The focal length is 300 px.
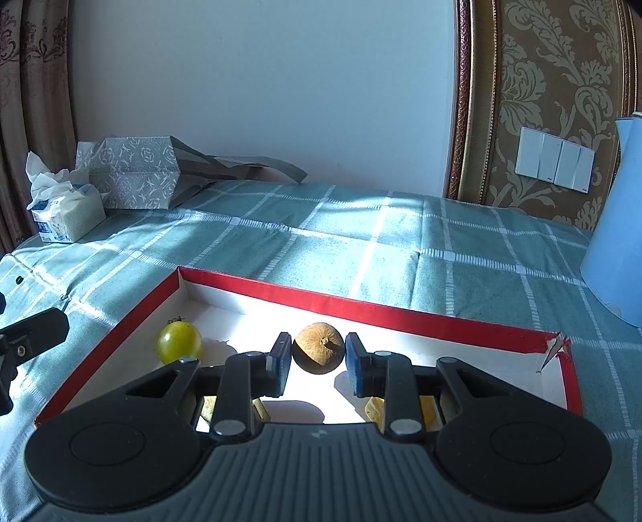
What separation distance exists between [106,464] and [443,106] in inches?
24.02

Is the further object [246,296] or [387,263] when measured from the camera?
[387,263]

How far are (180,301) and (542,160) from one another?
58.5cm

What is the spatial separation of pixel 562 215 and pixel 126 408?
26.23 inches

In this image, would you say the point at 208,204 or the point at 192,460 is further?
the point at 208,204

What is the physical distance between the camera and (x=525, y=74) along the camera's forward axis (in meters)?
0.34

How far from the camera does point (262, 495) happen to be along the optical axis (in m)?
0.04

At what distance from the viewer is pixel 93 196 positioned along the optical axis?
39.3 centimetres

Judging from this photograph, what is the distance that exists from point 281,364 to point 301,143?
0.59 m

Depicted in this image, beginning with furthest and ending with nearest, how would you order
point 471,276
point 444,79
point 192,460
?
point 444,79
point 471,276
point 192,460

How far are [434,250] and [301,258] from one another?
147 millimetres

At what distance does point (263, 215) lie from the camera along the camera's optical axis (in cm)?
40.1

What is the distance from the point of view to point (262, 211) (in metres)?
0.41

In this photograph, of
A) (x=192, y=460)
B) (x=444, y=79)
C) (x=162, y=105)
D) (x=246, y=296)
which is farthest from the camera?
(x=162, y=105)

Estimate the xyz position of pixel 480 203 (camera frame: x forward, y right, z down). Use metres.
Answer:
(0.484, 0.297, -0.117)

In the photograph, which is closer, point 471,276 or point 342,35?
point 471,276

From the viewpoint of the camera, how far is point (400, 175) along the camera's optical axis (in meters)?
0.58

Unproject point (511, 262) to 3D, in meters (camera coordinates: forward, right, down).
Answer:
(0.297, 0.224, -0.006)

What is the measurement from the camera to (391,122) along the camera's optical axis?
523mm

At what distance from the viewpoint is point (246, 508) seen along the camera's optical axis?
0.115 feet

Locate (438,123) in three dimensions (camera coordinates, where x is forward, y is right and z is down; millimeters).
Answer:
(487, 227, -270)

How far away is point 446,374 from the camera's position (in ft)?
0.25

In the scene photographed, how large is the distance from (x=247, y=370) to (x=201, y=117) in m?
0.74
